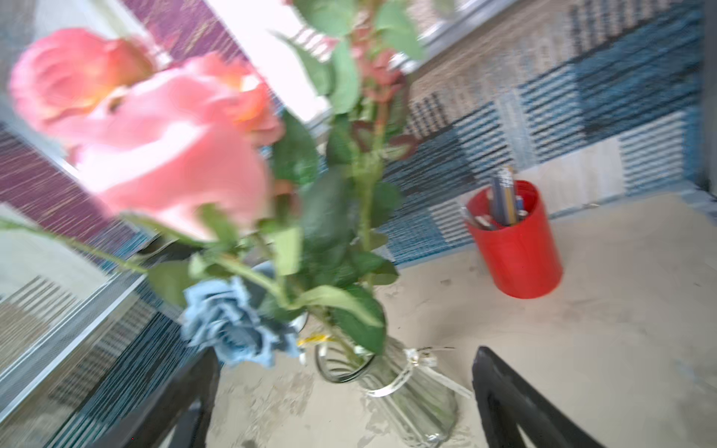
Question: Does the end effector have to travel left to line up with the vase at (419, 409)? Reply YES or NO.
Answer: NO

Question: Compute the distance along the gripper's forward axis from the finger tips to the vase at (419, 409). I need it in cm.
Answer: 12.6 centimeters

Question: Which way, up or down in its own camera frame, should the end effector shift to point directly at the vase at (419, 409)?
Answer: Down

